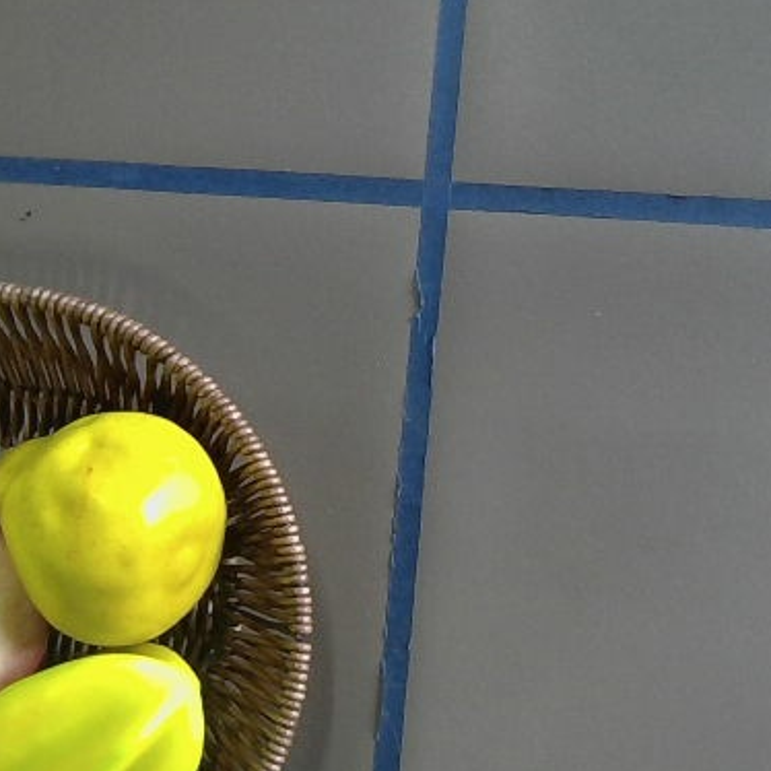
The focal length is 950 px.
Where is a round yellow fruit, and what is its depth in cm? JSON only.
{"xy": [110, 506], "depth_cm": 28.7}
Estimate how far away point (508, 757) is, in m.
0.359
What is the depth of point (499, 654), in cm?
35.8
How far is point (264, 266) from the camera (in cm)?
36.0
